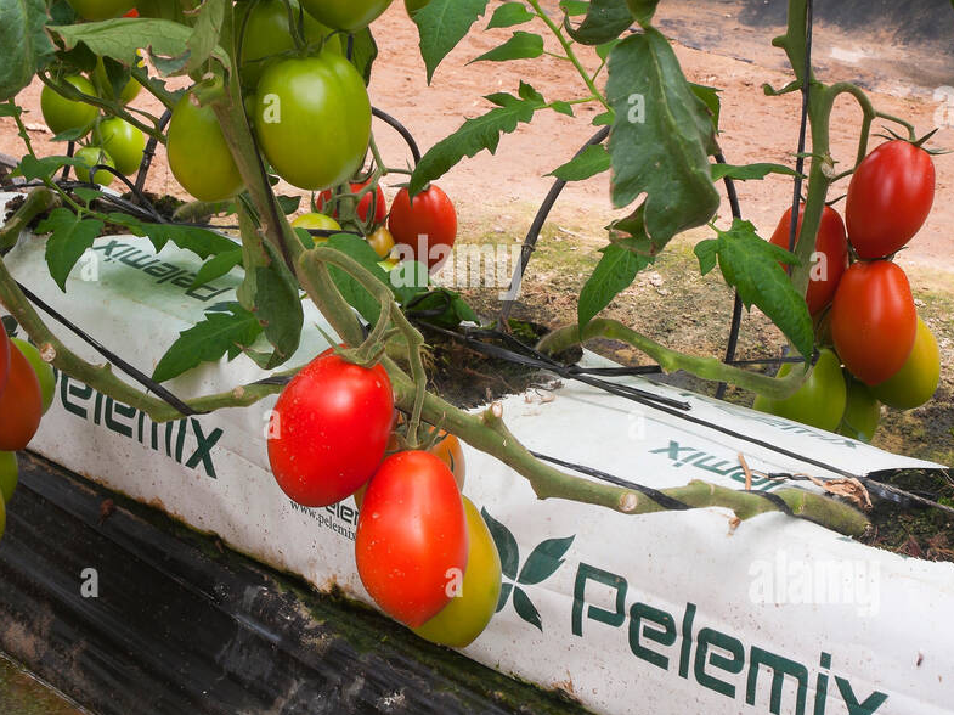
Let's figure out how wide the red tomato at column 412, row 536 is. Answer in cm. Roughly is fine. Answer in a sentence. The width of the red tomato at column 412, row 536 is 4 centimetres.
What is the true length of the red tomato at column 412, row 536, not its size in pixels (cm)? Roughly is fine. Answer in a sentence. From one end to the other, the red tomato at column 412, row 536 is roughly 7 centimetres.
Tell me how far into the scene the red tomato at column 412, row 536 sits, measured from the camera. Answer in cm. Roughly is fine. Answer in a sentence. The distance from the camera to the red tomato at column 412, row 536 is 74 centimetres.
